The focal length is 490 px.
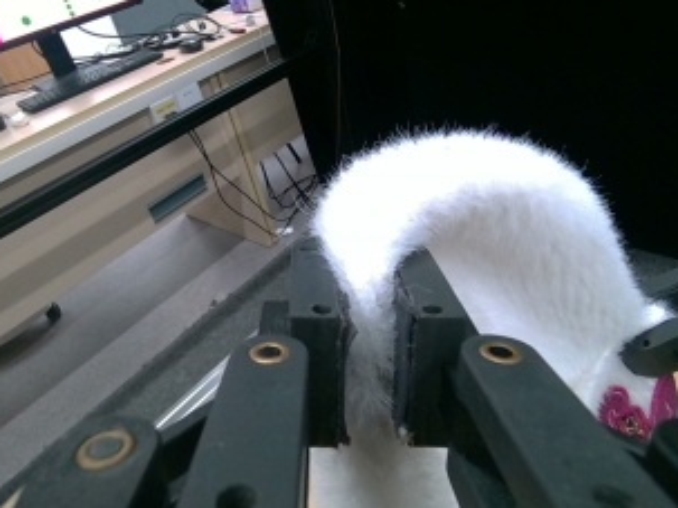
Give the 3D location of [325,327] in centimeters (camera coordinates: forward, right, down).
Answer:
(7.9, -0.2, 1.2)

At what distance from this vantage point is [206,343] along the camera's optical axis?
1.475m

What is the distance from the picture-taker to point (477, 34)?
1.241m

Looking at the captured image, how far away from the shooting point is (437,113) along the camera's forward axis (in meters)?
1.490

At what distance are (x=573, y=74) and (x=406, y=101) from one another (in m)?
0.501

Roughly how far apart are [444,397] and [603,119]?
4.329 feet

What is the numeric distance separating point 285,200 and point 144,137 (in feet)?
3.541

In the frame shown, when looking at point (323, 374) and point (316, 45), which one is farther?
point (316, 45)

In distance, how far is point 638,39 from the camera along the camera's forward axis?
3.423ft

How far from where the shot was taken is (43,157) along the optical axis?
1095 millimetres

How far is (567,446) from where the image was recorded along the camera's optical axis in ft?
0.176

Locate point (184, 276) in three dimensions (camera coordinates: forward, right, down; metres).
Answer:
(1.756, -0.570, 0.082)

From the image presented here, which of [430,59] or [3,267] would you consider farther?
[430,59]

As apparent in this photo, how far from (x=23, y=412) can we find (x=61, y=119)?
0.873 metres

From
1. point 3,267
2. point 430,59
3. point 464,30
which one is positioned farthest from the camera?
point 430,59

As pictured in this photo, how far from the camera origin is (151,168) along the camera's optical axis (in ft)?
4.519

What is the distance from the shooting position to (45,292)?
48.69 inches

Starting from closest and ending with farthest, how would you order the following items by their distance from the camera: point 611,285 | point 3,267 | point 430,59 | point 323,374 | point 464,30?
point 323,374 → point 611,285 → point 3,267 → point 464,30 → point 430,59

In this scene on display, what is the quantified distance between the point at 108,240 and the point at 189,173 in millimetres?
318

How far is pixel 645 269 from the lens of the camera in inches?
52.98

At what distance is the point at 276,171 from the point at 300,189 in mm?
244

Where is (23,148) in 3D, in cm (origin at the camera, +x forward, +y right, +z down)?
(106.5, -72.8, -24.3)

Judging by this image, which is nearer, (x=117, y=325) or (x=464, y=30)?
(x=464, y=30)
